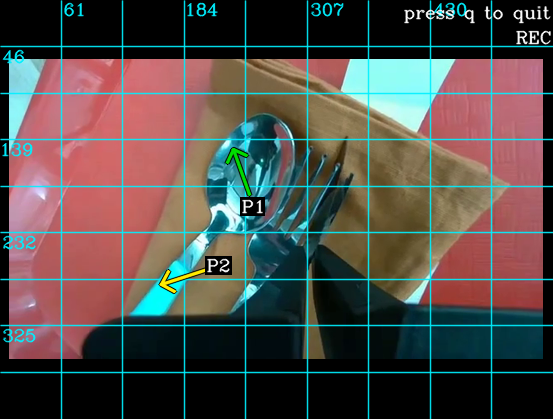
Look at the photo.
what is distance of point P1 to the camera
4.7 in

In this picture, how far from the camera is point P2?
5.9 in

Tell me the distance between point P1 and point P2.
3.4 in

